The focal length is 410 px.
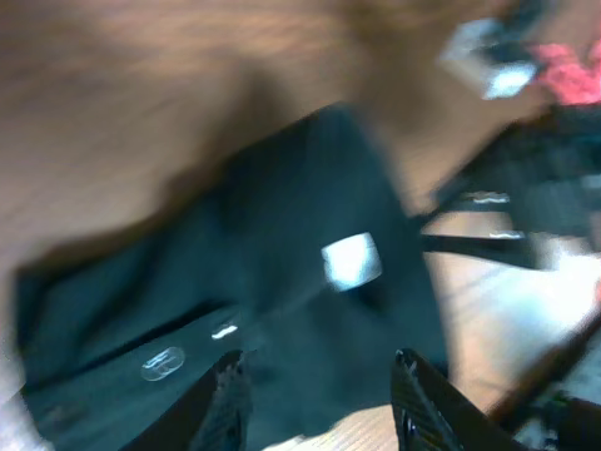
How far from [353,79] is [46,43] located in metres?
0.213

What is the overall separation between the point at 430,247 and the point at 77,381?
20.8cm

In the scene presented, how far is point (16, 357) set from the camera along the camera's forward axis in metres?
0.221

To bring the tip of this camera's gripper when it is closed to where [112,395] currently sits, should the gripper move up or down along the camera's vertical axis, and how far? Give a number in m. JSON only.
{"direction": "down", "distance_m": 0.053}

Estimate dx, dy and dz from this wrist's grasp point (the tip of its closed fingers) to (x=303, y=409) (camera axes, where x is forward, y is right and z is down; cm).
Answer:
(16.6, -0.2, 8.4)

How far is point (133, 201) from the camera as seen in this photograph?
25.2 cm

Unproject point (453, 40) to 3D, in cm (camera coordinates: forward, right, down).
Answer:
(39.6, 15.3, -18.4)

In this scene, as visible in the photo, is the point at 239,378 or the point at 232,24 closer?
the point at 239,378

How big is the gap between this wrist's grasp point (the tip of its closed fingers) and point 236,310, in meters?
0.146

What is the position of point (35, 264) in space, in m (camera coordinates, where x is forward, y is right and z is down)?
(0.228, -0.144, 0.022)

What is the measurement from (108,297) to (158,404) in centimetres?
6.3

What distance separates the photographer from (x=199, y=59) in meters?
0.275

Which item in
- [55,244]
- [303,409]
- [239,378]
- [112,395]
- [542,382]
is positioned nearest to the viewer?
[239,378]

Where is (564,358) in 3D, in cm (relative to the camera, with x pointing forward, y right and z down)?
(43.8, 29.7, 15.0)

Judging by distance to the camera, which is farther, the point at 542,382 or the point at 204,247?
the point at 542,382

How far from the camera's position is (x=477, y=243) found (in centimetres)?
22.6

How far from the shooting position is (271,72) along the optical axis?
300 millimetres

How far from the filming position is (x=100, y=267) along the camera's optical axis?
23.4cm

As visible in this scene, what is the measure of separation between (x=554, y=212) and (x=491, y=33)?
10.0cm

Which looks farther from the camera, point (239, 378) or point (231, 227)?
point (231, 227)

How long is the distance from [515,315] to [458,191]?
0.886 feet

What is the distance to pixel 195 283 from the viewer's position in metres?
0.234

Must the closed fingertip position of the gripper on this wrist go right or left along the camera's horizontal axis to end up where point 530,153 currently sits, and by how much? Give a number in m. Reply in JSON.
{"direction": "right", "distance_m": 0.108}

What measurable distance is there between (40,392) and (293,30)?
0.282 meters

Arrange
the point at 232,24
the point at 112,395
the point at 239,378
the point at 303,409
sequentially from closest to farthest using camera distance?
the point at 239,378 < the point at 112,395 < the point at 303,409 < the point at 232,24

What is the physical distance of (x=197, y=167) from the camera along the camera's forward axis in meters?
0.271

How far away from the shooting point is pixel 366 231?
248 mm
